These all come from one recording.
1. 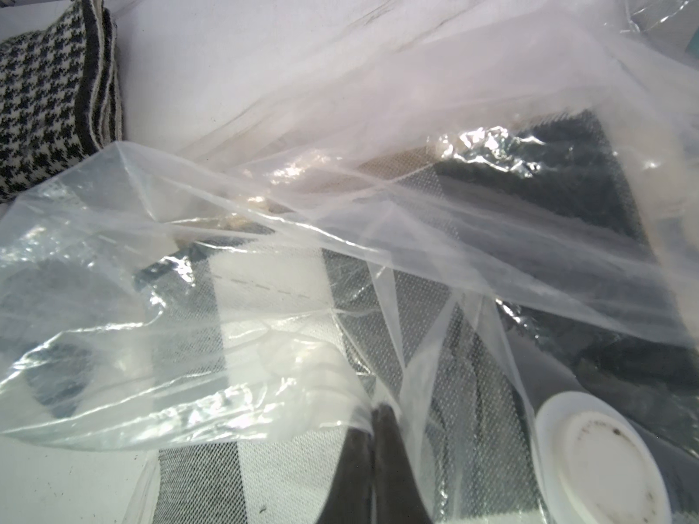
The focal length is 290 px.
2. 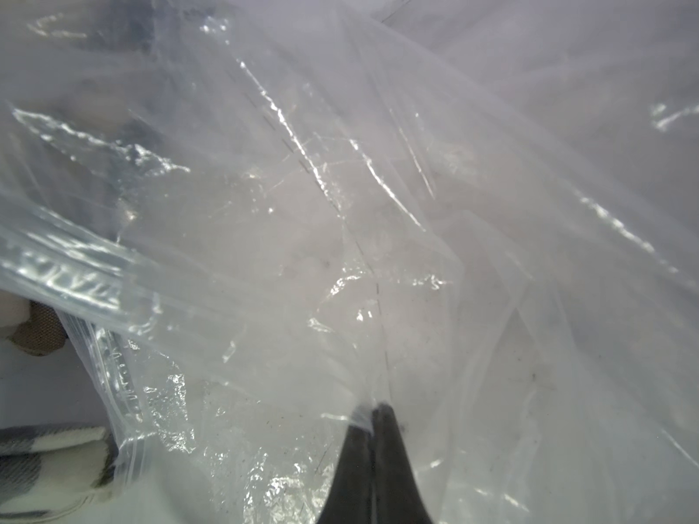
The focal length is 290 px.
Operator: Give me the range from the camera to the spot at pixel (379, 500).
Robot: approximately 6.2 centimetres
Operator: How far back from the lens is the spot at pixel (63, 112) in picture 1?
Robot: approximately 33.6 centimetres
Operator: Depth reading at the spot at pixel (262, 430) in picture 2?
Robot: approximately 20.6 centimetres
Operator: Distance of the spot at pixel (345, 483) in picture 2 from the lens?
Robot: approximately 6.6 centimetres
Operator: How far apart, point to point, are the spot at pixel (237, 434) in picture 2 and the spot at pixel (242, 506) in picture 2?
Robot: approximately 4.0 centimetres
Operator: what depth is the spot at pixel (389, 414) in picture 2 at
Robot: approximately 9.9 centimetres
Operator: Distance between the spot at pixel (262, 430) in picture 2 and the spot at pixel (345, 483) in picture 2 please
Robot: approximately 16.4 centimetres
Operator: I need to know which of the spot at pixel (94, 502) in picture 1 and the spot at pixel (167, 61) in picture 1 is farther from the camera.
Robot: the spot at pixel (167, 61) in picture 1
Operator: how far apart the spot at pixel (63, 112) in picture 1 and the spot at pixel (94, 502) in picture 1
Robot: approximately 37.2 centimetres
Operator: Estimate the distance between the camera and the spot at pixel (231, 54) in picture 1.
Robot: approximately 34.6 centimetres
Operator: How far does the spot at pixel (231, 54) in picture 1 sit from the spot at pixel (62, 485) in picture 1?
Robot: approximately 45.6 centimetres
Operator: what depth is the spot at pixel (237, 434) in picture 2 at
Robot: approximately 21.0 centimetres
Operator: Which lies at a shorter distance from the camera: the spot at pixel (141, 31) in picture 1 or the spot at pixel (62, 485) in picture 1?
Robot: the spot at pixel (62, 485) in picture 1
